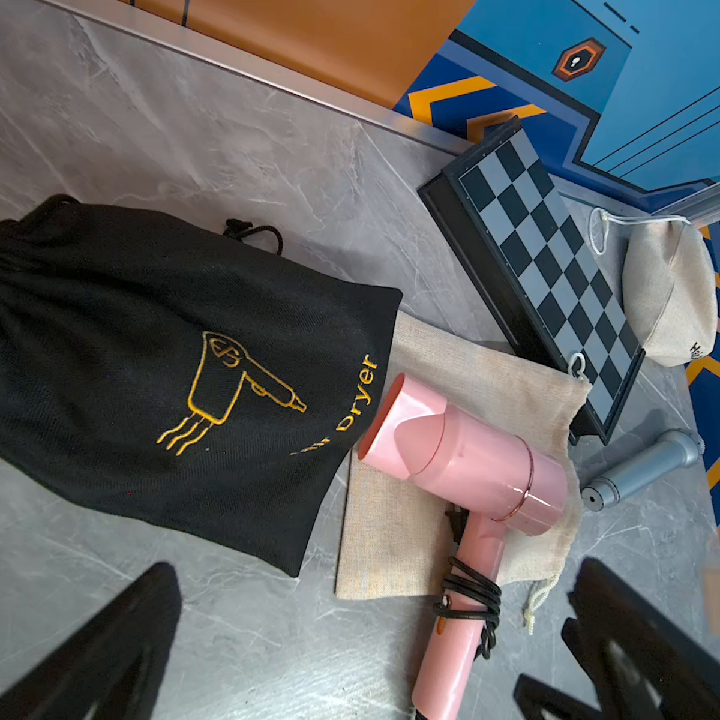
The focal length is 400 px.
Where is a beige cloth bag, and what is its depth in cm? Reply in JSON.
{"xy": [669, 273], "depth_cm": 54.2}
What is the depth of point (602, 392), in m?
0.447
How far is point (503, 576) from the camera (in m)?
0.364
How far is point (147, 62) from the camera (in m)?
0.282
